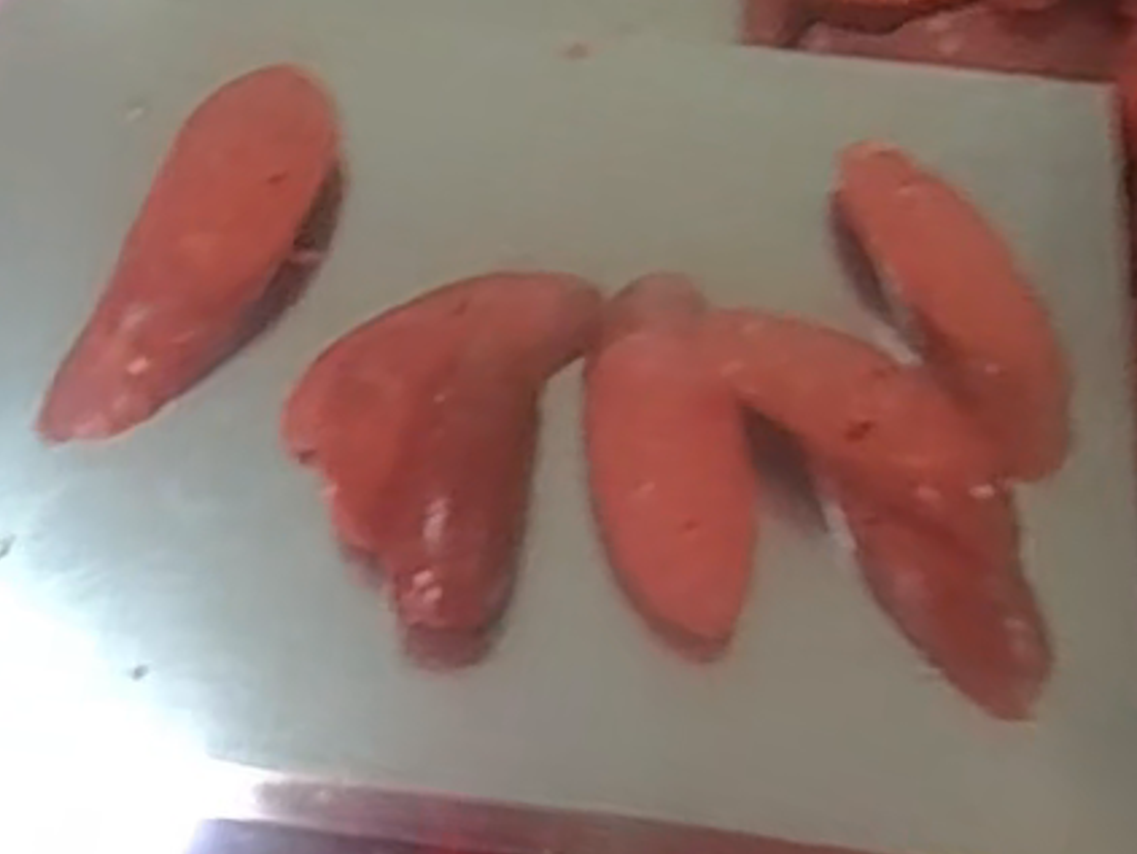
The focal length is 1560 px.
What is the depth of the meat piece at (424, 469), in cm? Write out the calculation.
Opposite edges: (551, 272), (421, 663)
Actual size ≈ 10.7 cm
Size in the image = sqrt((551 - 421)^2 + (663 - 272)^2) = 412 px
Distance = focal length * actual size / size in the image = 1560 * 10.7 / 412 = 40.5 cm
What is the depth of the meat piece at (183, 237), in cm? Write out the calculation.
Opposite edges: (293, 66), (105, 439)
Actual size ≈ 11.5 cm
Size in the image = sqrt((293 - 105)^2 + (439 - 66)^2) = 418 px
Distance = focal length * actual size / size in the image = 1560 * 11.5 / 418 = 42.9 cm
